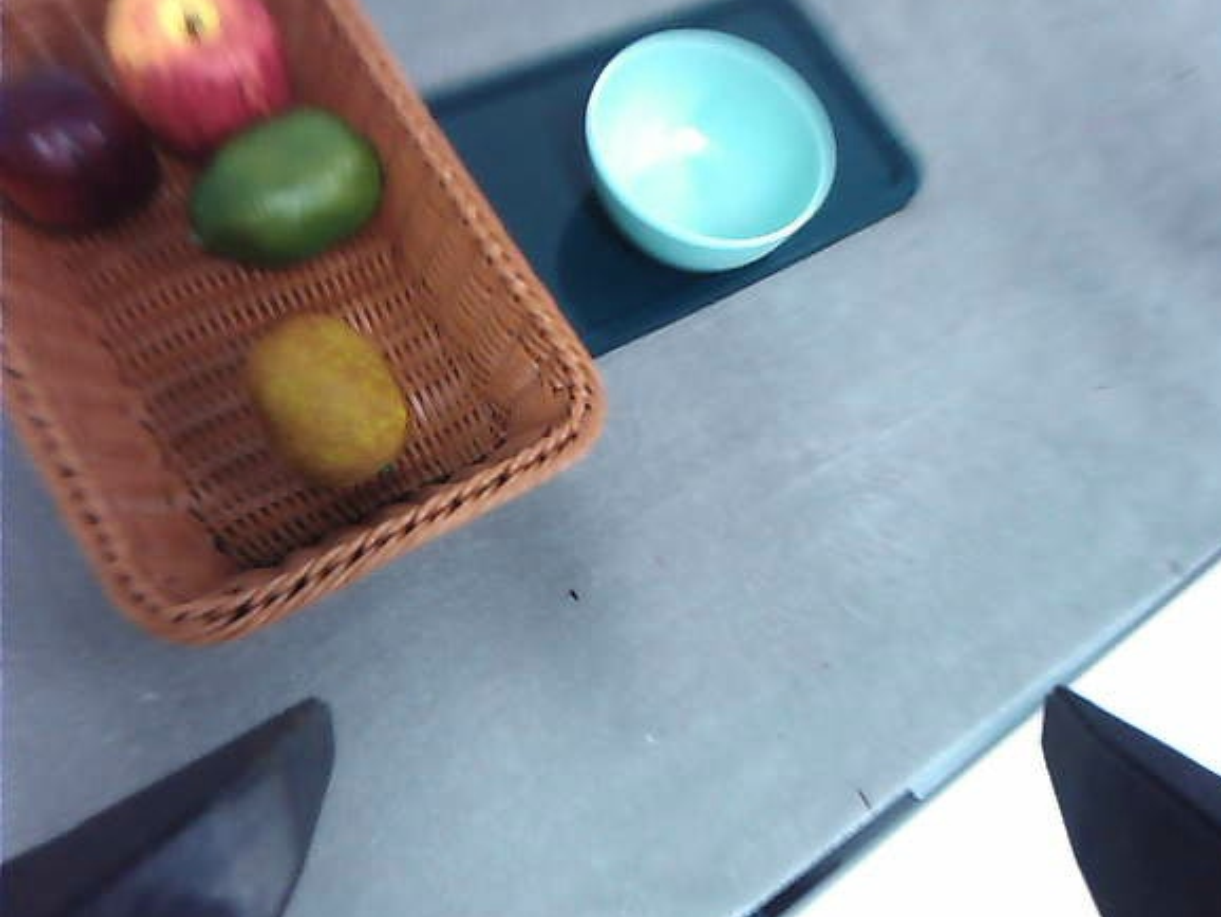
I'm about to grab the yellowish fruit. How wide is it? Report lengths in millimetres. A rough figure will do.
51 millimetres.
Depth comparison between the mint-green bowl and the dark purple fruit located at (68,146): which is farther?
The mint-green bowl.
